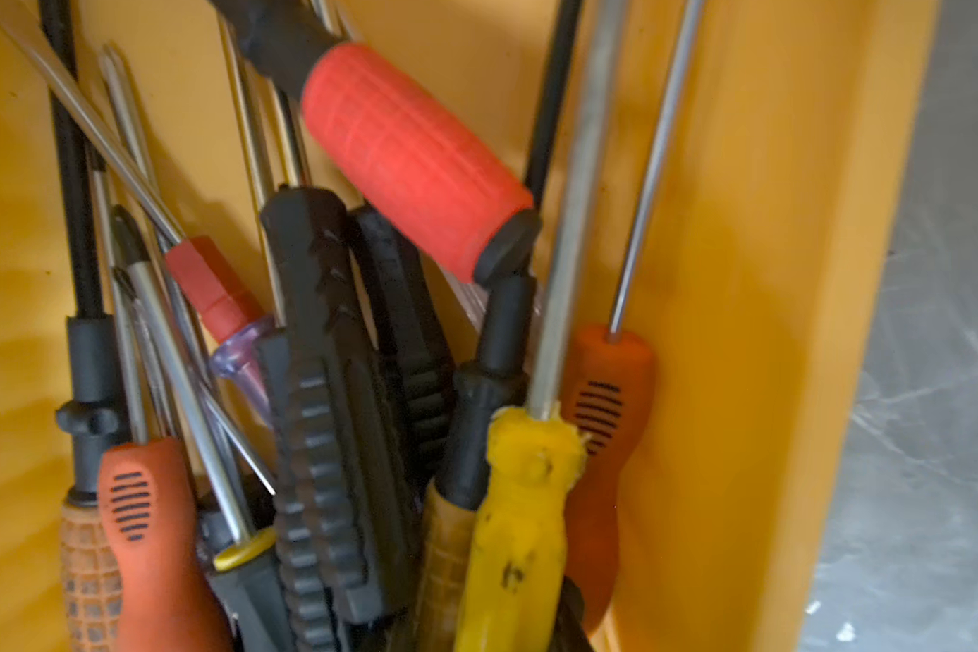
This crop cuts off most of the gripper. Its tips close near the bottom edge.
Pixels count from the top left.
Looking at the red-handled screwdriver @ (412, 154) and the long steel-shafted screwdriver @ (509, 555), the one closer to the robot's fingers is the long steel-shafted screwdriver.
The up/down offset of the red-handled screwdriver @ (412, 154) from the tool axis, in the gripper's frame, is 8.1 cm up.
